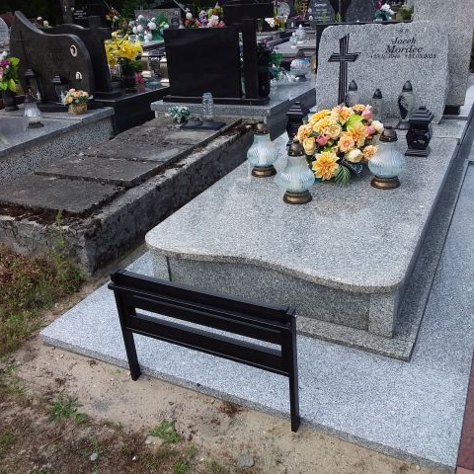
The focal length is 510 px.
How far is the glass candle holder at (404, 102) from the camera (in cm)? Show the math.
Edges: (406, 80), (405, 129)
Actual span ≈ 35.4 cm
Span in pixels = √((406 - 405)² + (129 - 80)²) = 49 px
Distance from the camera = focal length · actual span / span in pixels = 510 · 35.4 / 49 = 368.4 cm
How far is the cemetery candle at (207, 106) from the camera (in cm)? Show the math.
Edges: (207, 92), (208, 120)
Actual span ≈ 24.8 cm
Span in pixels = √((208 - 207)² + (120 - 92)²) = 28 px
Distance from the camera = focal length · actual span / span in pixels = 510 · 24.8 / 28 = 451.7 cm
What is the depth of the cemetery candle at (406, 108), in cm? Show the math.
Edges: (406, 80), (406, 129)
Actual span ≈ 35.5 cm
Span in pixels = 129 - 80 = 49 px
Distance from the camera = focal length · actual span / span in pixels = 510 · 35.5 / 49 = 369.5 cm
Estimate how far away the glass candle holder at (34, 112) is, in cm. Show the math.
Edges: (26, 93), (39, 127)
Actual span ≈ 30.7 cm
Span in pixels = √((39 - 26)² + (127 - 93)²) = 36 px
Distance from the camera = focal length · actual span / span in pixels = 510 · 30.7 / 36 = 434.9 cm
